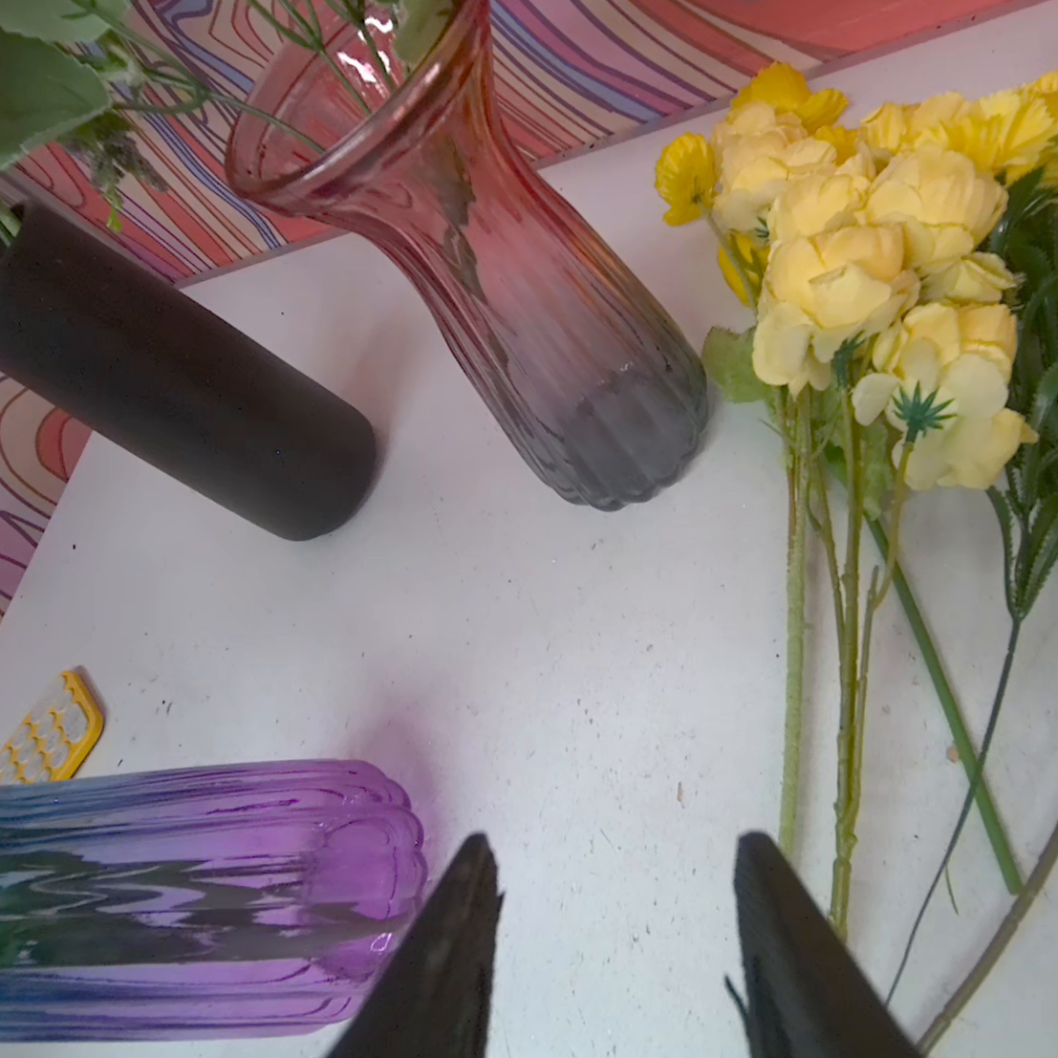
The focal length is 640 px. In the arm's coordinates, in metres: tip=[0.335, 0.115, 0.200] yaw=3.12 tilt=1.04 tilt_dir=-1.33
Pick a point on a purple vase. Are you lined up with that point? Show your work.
Purple vase: at (175, 903)
Going straight down, the gripper lands at: (813, 886)
Gap right in the image: about -0.204 m
Gap up in the image: about -0.007 m
Image right, in the arm's axes = (cos(yaw), sin(yaw)) = (cos(3.12), sin(3.12)) = (-1.000, 0.022)
Image up, in the arm's axes = (-sin(yaw), cos(yaw)) = (-0.022, -1.000)
Move = gap right * image right + gap up * image up = -0.204 * (-1.000, 0.022) + (-0.007) * (-0.022, -1.000) = (0.204, 0.003) m
Target = tip + move = (0.335, 0.115) + (0.204, 0.003) = (0.539, 0.118) m
Length of the move = sqrt(0.204^2 + 0.003^2) = 0.204 m
Lined up (within 0.02 m)? 0.204 >= 0.02, so no
